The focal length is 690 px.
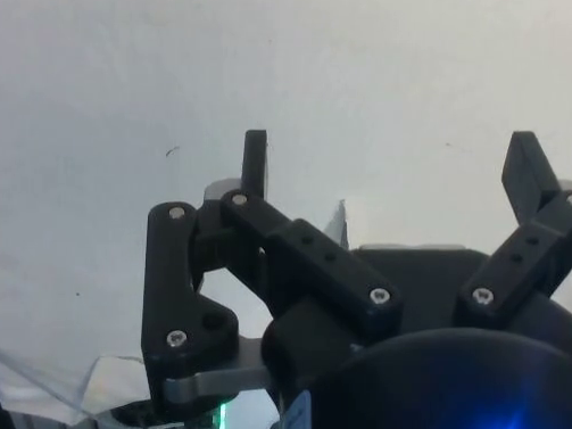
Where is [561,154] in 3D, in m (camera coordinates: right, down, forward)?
(0.229, -0.050, 0.579)

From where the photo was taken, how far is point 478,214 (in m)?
0.626

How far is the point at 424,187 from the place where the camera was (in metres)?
0.604

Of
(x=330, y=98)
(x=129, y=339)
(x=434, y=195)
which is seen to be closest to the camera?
(x=330, y=98)

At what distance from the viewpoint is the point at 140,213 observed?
2.058 feet

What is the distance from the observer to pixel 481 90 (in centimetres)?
53.7

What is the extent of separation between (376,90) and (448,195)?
0.426 feet

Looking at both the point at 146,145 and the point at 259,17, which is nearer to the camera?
the point at 259,17

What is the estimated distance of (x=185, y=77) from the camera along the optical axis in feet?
1.744

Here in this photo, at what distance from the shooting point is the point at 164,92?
540mm

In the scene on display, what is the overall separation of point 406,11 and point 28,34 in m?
0.270

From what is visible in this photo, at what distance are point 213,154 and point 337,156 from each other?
10.4 cm

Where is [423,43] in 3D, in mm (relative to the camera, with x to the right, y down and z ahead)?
(100, -124, 510)

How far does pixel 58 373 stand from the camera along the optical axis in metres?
0.800

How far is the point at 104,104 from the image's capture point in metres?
0.548

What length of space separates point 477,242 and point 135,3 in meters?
0.367

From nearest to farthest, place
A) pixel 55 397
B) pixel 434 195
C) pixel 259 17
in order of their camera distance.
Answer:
pixel 259 17 < pixel 434 195 < pixel 55 397

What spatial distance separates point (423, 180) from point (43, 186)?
1.079 ft

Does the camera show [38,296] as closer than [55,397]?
Yes

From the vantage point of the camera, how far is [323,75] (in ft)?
1.735

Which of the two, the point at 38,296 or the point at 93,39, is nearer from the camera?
the point at 93,39

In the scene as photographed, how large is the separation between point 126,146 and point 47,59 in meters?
0.091

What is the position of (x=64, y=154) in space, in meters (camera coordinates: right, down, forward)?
(-0.184, -0.050, 0.583)
